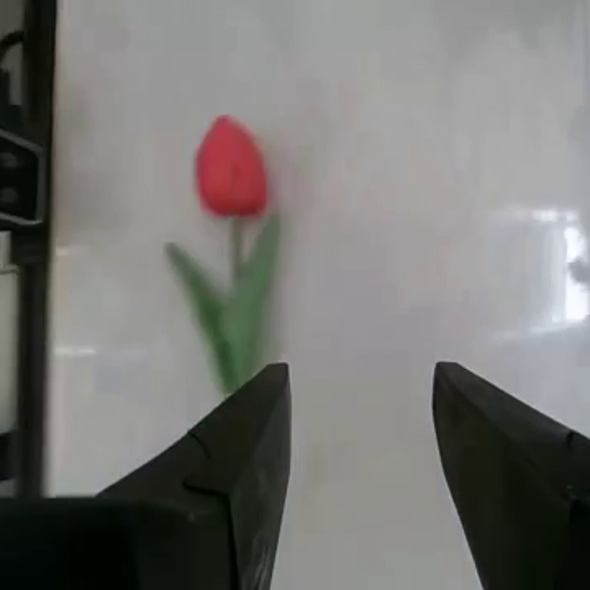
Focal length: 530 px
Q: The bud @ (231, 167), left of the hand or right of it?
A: I'm going with left.
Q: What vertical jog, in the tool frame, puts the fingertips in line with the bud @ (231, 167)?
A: The bud @ (231, 167) is 26 mm up.
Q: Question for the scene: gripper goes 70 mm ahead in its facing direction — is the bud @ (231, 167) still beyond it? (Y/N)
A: Y
